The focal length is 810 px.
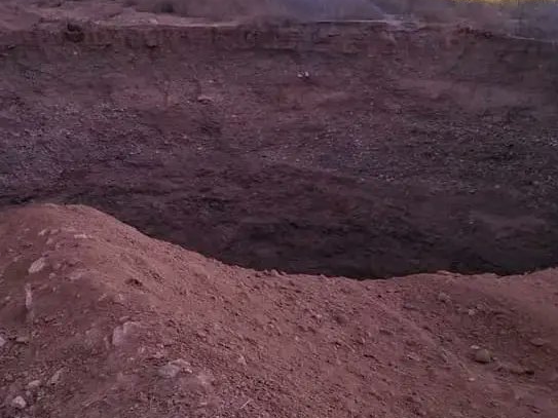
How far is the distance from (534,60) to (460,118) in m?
2.50

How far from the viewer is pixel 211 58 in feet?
74.0

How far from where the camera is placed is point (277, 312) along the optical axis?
5792 millimetres

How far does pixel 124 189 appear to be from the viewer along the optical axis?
17.2 m

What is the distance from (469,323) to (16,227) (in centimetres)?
362

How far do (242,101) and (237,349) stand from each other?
17.0 meters

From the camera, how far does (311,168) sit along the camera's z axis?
60.5ft

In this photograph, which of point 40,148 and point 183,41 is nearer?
point 40,148

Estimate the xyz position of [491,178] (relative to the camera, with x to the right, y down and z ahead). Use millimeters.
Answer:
(4402, -640, 17131)

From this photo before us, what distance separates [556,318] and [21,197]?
12826 mm

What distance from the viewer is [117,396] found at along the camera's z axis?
152 inches

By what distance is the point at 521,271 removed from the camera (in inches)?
516

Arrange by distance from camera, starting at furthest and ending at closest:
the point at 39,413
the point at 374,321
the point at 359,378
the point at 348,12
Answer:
the point at 348,12
the point at 374,321
the point at 359,378
the point at 39,413

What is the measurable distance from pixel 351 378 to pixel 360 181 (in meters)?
12.9

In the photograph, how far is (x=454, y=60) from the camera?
2180 centimetres

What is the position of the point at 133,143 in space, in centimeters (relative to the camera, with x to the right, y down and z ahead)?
(-351, -158, 1934)

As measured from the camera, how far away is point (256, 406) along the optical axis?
3.89 meters

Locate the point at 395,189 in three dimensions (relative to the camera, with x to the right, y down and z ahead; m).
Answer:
(2.42, -0.41, 17.16)

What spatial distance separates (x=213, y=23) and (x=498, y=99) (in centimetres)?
997

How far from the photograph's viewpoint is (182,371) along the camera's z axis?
398 centimetres

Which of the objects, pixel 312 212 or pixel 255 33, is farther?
pixel 255 33

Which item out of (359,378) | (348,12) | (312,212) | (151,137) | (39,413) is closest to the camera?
(39,413)

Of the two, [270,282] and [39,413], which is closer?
[39,413]
